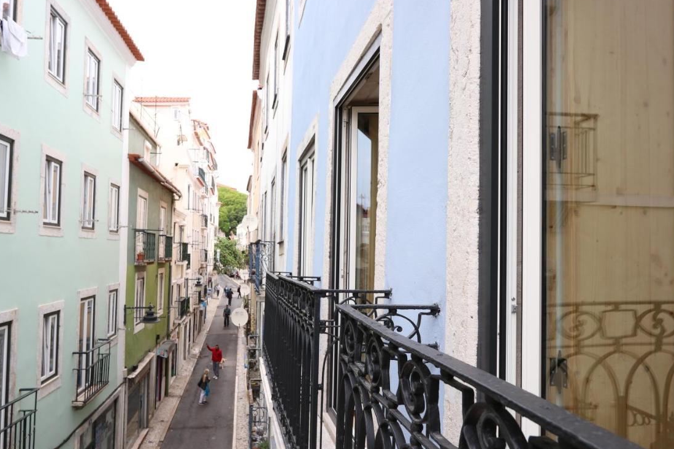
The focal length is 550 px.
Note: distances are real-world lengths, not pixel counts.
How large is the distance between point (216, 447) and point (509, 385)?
19.4 metres

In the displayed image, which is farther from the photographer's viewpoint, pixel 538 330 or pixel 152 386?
pixel 152 386

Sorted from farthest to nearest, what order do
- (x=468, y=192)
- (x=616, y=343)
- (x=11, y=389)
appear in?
(x=11, y=389) → (x=468, y=192) → (x=616, y=343)

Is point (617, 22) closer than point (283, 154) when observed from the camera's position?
Yes

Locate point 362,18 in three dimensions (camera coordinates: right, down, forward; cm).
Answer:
(18, -150, 401)

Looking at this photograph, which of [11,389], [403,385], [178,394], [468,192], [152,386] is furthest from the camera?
[178,394]

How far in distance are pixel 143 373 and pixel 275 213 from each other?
1097 centimetres

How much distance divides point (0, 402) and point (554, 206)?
33.8 ft

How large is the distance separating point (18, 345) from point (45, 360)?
154 centimetres

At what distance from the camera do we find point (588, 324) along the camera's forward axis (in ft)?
4.64

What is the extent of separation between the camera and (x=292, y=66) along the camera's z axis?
869cm

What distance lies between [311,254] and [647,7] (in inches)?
208

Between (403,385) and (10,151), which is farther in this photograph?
(10,151)

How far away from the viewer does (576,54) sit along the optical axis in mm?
1526

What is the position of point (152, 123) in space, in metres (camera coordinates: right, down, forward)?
(-8.07, -4.41, 23.61)

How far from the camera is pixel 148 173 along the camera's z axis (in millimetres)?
19339

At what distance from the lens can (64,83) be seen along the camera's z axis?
457 inches

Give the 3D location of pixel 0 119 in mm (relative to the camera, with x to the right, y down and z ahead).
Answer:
(-5551, -1734, 8813)

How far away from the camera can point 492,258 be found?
186cm

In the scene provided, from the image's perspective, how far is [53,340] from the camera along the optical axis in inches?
448

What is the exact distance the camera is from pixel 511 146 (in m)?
1.84

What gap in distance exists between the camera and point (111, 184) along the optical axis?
15406 millimetres

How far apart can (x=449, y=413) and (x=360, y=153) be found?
286 centimetres
